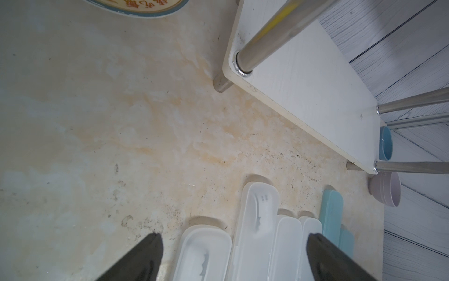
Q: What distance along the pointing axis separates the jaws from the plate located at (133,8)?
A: 16.2 cm
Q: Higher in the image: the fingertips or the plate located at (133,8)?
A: the plate located at (133,8)
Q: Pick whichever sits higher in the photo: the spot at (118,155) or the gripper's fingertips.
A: the spot at (118,155)
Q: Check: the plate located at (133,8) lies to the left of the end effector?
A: yes
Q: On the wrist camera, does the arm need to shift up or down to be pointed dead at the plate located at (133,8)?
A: up
